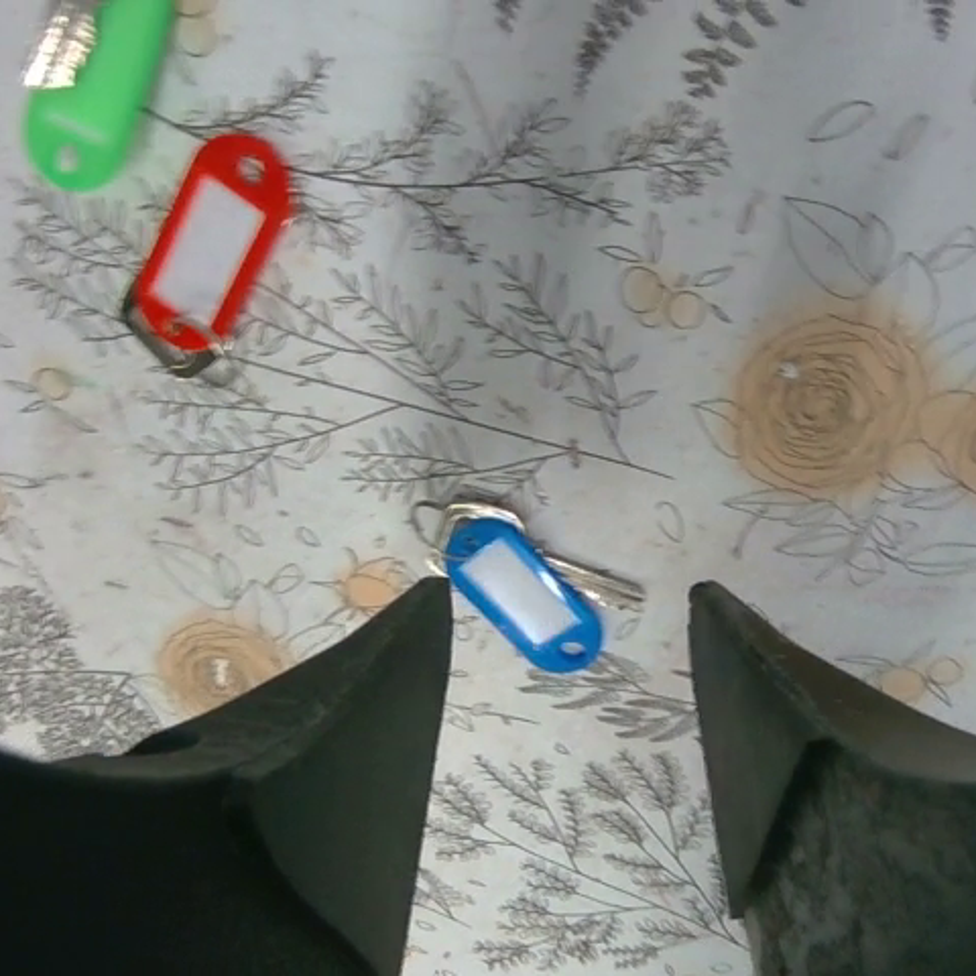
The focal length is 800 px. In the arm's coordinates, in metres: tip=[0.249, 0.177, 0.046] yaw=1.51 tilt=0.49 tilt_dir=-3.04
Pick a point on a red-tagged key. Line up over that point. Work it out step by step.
Red-tagged key: at (232, 204)
Going straight down, the gripper lands at: (586, 508)
Offset right in the image ≈ -0.073 m
Offset up in the image ≈ 0.069 m
Image right, in the arm's axes = (cos(yaw), sin(yaw)) = (cos(1.51), sin(1.51)) = (0.061, 0.998)
Image up, in the arm's axes = (-sin(yaw), cos(yaw)) = (-0.998, 0.061)
Move = offset right × image right + offset up × image up = -0.073 × (0.061, 0.998) + 0.069 × (-0.998, 0.061) = (-0.073, -0.069) m
Goal = tip + move = (0.249, 0.177) + (-0.073, -0.069) = (0.176, 0.108) m
Length of the move = √((-0.073)² + (-0.069)²) = 0.100 m
Lined up before moving (within 0.02 m)? 0.100 ≥ 0.02, so no
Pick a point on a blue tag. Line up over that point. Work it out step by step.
Blue tag: at (495, 564)
Going straight down, the gripper lands at: (586, 508)
Offset right in the image ≈ -0.022 m
Offset up in the image ≈ -0.014 m
Image right, in the arm's axes = (cos(yaw), sin(yaw)) = (cos(1.51), sin(1.51)) = (0.061, 0.998)
Image up, in the arm's axes = (-sin(yaw), cos(yaw)) = (-0.998, 0.061)
Move = offset right × image right + offset up × image up = -0.022 × (0.061, 0.998) + (-0.014) × (-0.998, 0.061) = (0.013, -0.023) m
Goal = tip + move = (0.249, 0.177) + (0.013, -0.023) = (0.262, 0.154) m
Length of the move = √(0.013² + (-0.023)²) = 0.026 m
Lined up before moving (within 0.02 m)? 0.026 ≥ 0.02, so no
